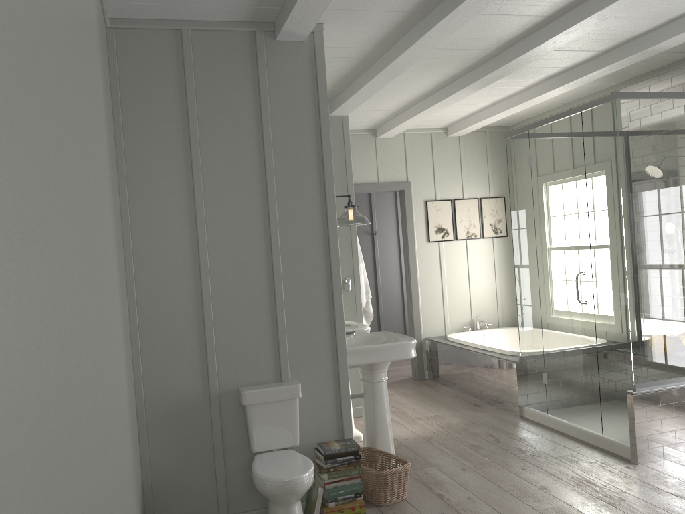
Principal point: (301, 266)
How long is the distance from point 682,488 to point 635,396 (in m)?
0.58

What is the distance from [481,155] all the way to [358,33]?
361 centimetres

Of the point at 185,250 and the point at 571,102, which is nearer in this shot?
the point at 185,250

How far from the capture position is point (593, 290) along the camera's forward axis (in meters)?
4.07

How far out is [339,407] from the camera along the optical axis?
11.1 ft

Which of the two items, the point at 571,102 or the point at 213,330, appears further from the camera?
the point at 571,102

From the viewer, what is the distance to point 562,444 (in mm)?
4203

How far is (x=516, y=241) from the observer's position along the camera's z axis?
4877mm

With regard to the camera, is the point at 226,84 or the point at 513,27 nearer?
the point at 226,84

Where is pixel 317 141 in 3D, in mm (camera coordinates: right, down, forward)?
(93, -709, 3361)

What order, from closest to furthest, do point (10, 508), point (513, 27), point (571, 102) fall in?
point (10, 508)
point (513, 27)
point (571, 102)

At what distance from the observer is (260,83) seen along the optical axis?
3.27 m

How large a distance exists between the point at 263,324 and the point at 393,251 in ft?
15.9

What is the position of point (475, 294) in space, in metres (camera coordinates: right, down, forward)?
(1.99, 0.32, 6.72)

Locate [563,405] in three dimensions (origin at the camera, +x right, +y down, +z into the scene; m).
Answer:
(1.98, 1.05, 4.46)

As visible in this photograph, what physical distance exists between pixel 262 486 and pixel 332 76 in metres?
2.94

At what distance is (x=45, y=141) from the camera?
858mm

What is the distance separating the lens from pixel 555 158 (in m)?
4.34

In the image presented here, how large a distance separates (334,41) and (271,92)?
2.19 ft

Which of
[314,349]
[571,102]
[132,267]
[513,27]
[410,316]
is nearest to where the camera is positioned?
[132,267]

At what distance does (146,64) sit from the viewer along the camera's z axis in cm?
313

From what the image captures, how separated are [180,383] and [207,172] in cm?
115

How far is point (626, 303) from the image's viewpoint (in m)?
3.79
